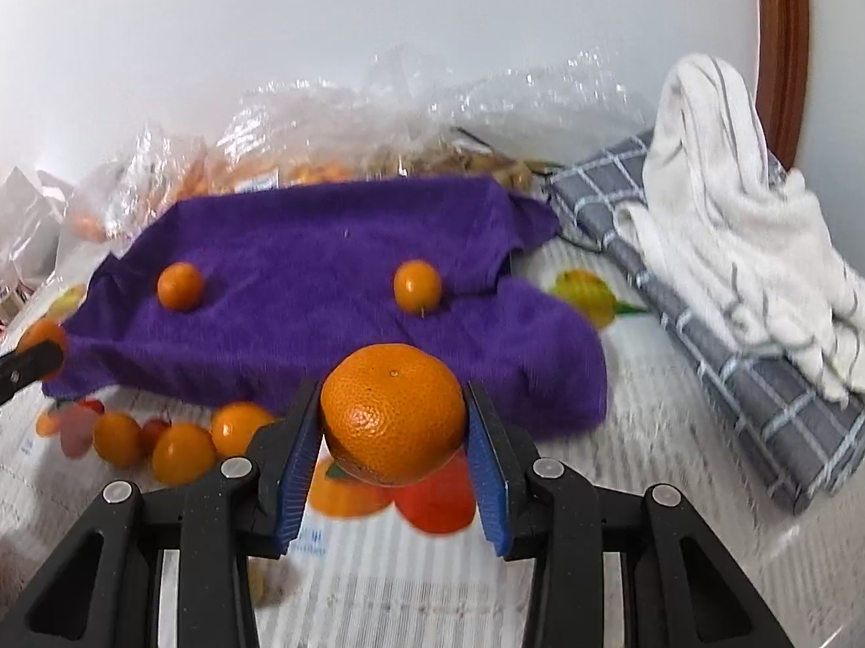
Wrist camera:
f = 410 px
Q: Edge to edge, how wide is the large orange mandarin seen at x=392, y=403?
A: 1.5 in
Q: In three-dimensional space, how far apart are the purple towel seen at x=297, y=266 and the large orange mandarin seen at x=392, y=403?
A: 9.3 in
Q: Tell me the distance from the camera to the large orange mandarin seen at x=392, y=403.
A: 3.9 in
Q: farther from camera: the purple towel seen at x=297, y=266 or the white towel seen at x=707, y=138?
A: the purple towel
